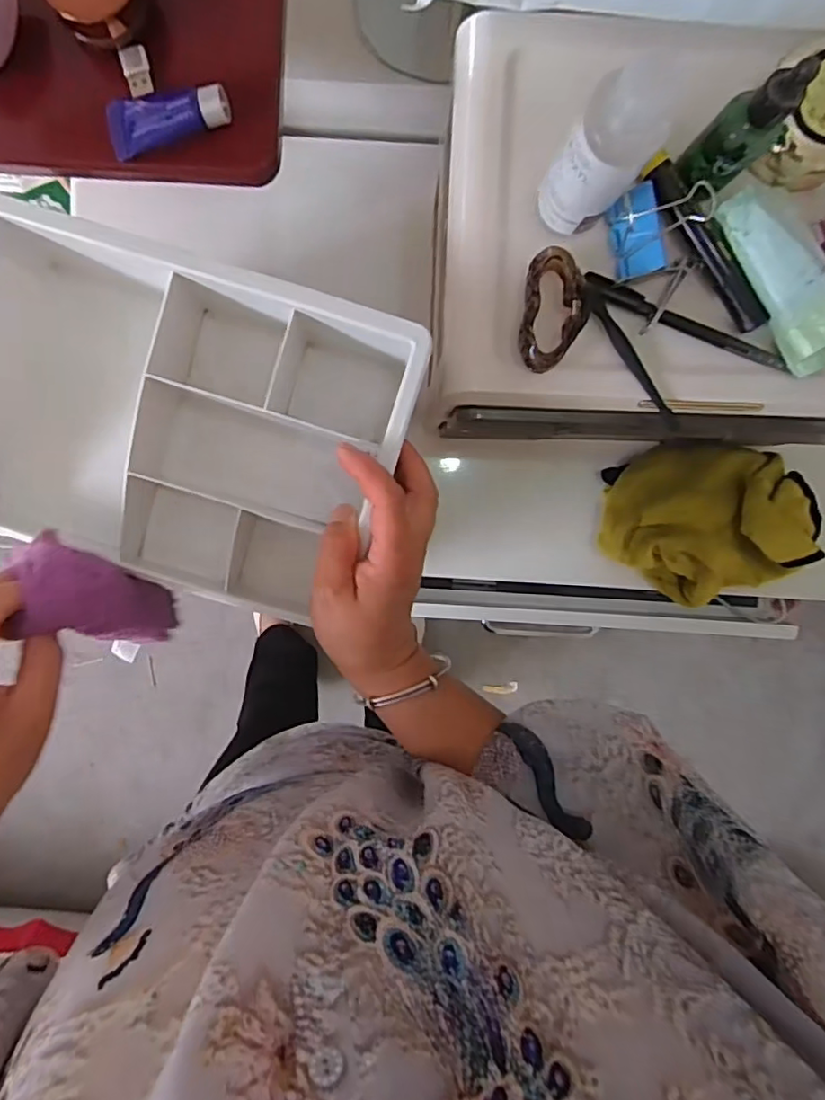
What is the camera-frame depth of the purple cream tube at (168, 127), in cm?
32.7
